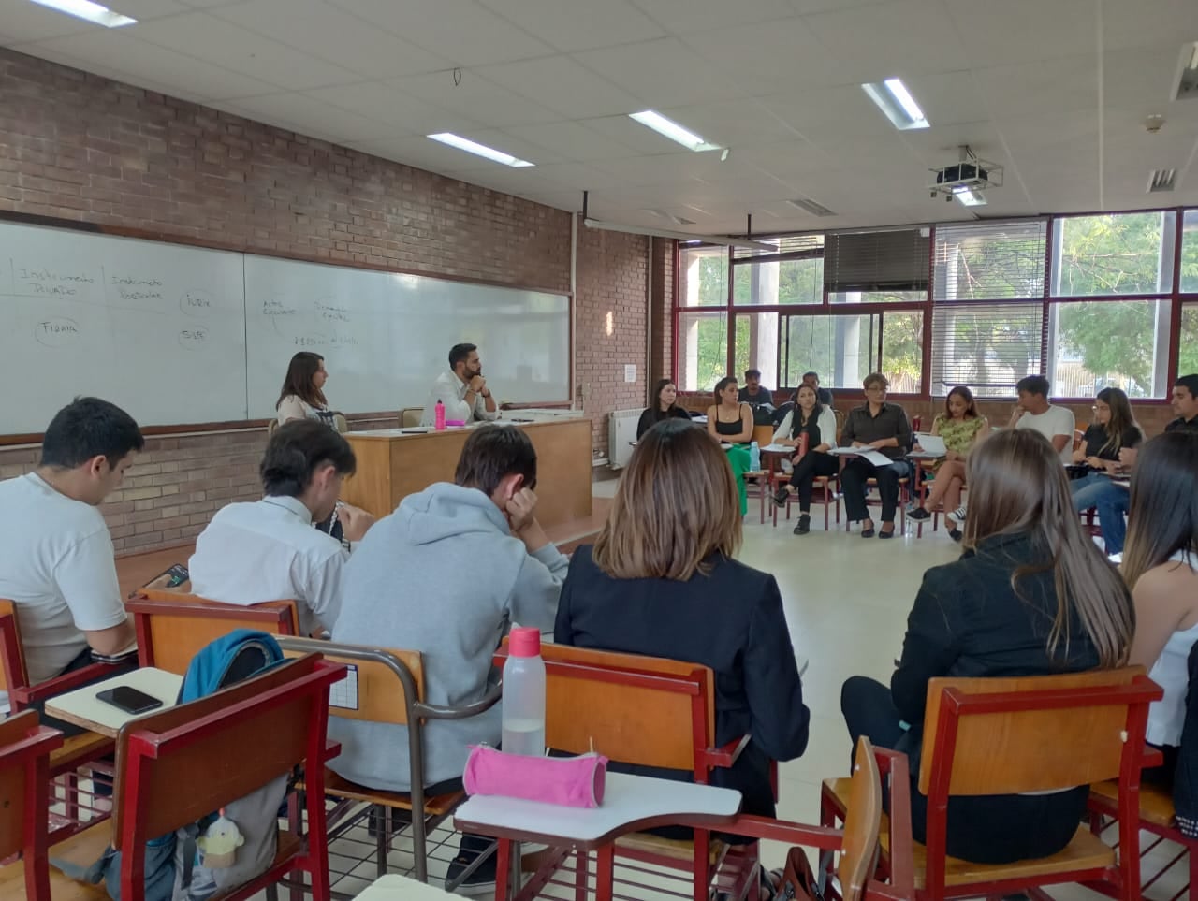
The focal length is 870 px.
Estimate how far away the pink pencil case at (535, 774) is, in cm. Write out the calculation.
Opposite edges: (463, 773), (605, 783)
Actual size ≈ 20.7 cm
Size in the image = √((605 − 463)² + (783 − 773)²) = 142 px
Distance = focal length × actual size / size in the image = 870 × 20.7 / 142 = 126.8 cm
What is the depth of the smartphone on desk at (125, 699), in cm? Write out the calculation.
Opposite edges: (95, 695), (162, 704)
Actual size ≈ 12.6 cm
Size in the image = √((162 − 95)² + (704 − 695)²) = 68 px
Distance = focal length × actual size / size in the image = 870 × 12.6 / 68 = 161.2 cm
